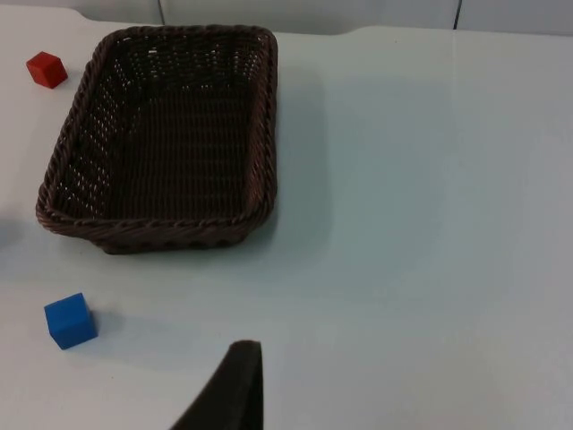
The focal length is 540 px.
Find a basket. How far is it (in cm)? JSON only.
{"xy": [264, 116], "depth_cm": 51.0}
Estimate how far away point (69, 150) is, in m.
0.474
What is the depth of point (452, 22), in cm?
70.9
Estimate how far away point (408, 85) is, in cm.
63.9
